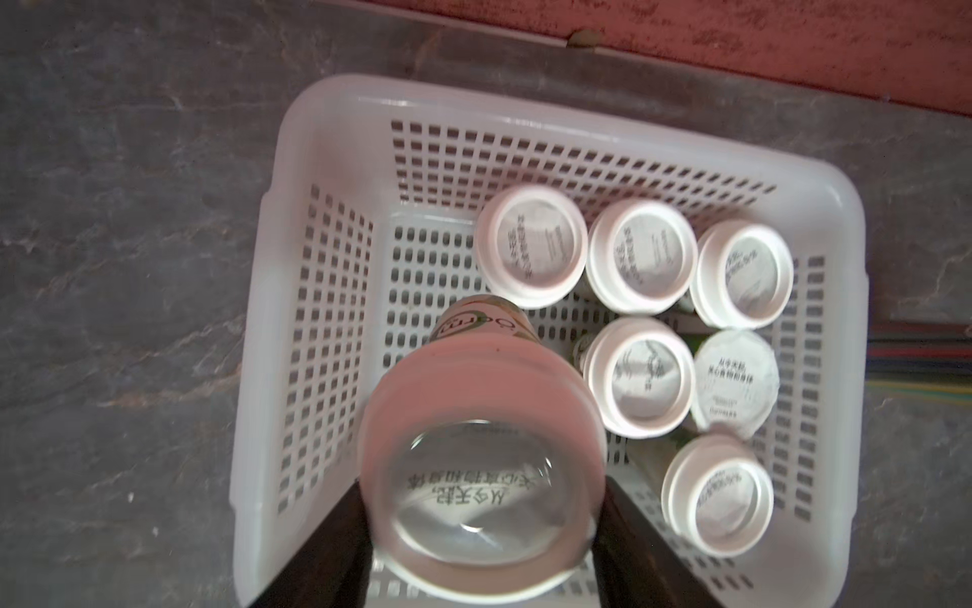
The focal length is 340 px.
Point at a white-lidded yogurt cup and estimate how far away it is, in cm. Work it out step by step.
Position in the image: (531, 229)
Edges: (474, 247), (587, 247)
Size in pixels = 587 - 474 = 113 px
Real size ~ 7.0 cm
Depth = focal length * real size / size in pixels = 340 * 7.0 / 113 = 21.1 cm
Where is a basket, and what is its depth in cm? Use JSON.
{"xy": [396, 155], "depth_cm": 20.1}
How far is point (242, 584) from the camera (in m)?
0.161
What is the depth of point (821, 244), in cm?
22.5
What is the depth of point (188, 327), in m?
0.255
